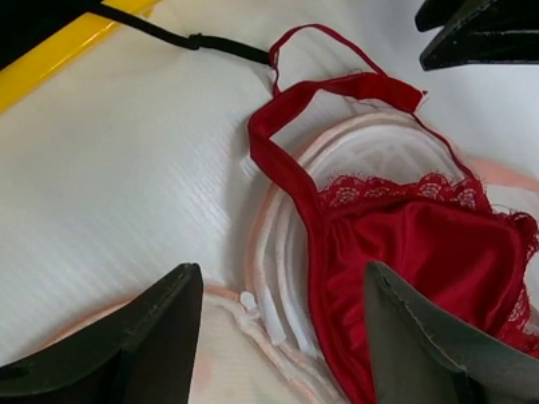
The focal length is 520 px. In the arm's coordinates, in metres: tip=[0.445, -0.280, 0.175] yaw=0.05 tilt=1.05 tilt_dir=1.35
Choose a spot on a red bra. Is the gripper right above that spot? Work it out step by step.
Red bra: at (435, 228)
Where the gripper would land: (168, 275)
Offset right in the picture ≈ 0.149 m
Offset up in the picture ≈ 0.028 m
Picture right, in the arm's axes = (cos(yaw), sin(yaw)) = (cos(0.05), sin(0.05)) = (0.999, 0.050)
Picture up, in the arm's axes = (-sin(yaw), cos(yaw)) = (-0.050, 0.999)
Move = offset right * picture right + offset up * picture up = 0.149 * (0.999, 0.050) + 0.028 * (-0.050, 0.999) = (0.147, 0.035) m
Goal = tip + move = (0.445, -0.280) + (0.147, 0.035) = (0.592, -0.245) m
Length of the move = sqrt(0.147^2 + 0.035^2) = 0.151 m
Lined up (within 0.02 m)? 0.151 >= 0.02, so no
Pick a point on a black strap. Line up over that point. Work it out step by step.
Black strap: at (194, 42)
Where the gripper would land: (168, 275)
Offset right in the picture ≈ 0.003 m
Offset up in the picture ≈ 0.120 m
Picture right, in the arm's axes = (cos(yaw), sin(yaw)) = (cos(0.05), sin(0.05)) = (0.999, 0.050)
Picture up, in the arm's axes = (-sin(yaw), cos(yaw)) = (-0.050, 0.999)
Move = offset right * picture right + offset up * picture up = 0.003 * (0.999, 0.050) + 0.120 * (-0.050, 0.999) = (-0.003, 0.120) m
Goal = tip + move = (0.445, -0.280) + (-0.003, 0.120) = (0.442, -0.160) m
Length of the move = sqrt((-0.003)^2 + 0.120^2) = 0.120 m
Lined up already (within 0.02 m)? 0.120 >= 0.02, so no
